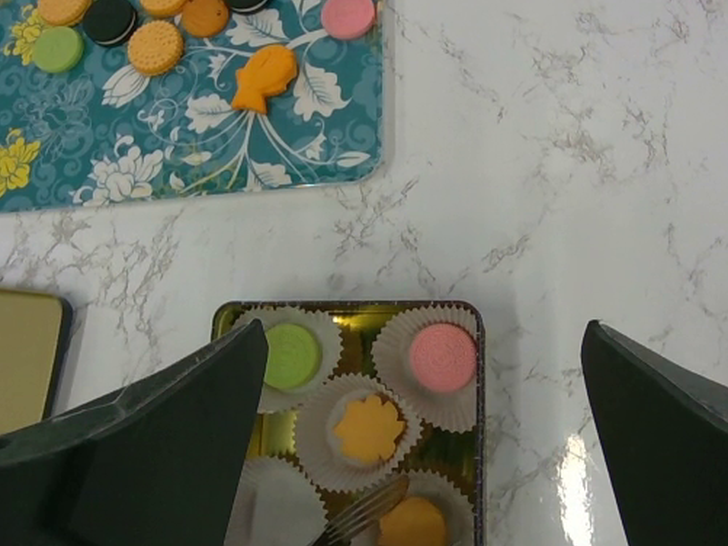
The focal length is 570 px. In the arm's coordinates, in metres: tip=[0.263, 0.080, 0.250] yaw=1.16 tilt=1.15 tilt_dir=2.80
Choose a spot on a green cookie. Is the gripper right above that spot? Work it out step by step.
Green cookie: at (292, 363)
Going straight down, the gripper lands at: (478, 385)
Offset right in the picture ≈ -0.127 m
Offset up in the picture ≈ 0.020 m
Picture right, in the arm's axes = (cos(yaw), sin(yaw)) = (cos(1.16), sin(1.16)) = (0.399, 0.917)
Picture up, in the arm's axes = (-sin(yaw), cos(yaw)) = (-0.917, 0.399)
Move = offset right × picture right + offset up × picture up = -0.127 × (0.399, 0.917) + 0.020 × (-0.917, 0.399) = (-0.069, -0.108) m
Goal = tip + move = (0.263, 0.080) + (-0.069, -0.108) = (0.194, -0.028) m
Distance to move = √((-0.069)² + (-0.108)²) = 0.128 m
Lined up (within 0.02 m)? 0.128 ≥ 0.02, so no
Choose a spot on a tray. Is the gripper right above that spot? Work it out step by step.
Tray: at (99, 134)
Going straight down, the gripper lands at: (478, 385)
Offset right in the picture ≈ -0.309 m
Offset up in the picture ≈ 0.212 m
Picture right, in the arm's axes = (cos(yaw), sin(yaw)) = (cos(1.16), sin(1.16)) = (0.399, 0.917)
Picture up, in the arm's axes = (-sin(yaw), cos(yaw)) = (-0.917, 0.399)
Move = offset right × picture right + offset up × picture up = -0.309 × (0.399, 0.917) + 0.212 × (-0.917, 0.399) = (-0.318, -0.199) m
Goal = tip + move = (0.263, 0.080) + (-0.318, -0.199) = (-0.055, -0.119) m
Distance to move = √((-0.318)² + (-0.199)²) = 0.375 m
Lined up (within 0.02 m)? 0.375 ≥ 0.02, so no
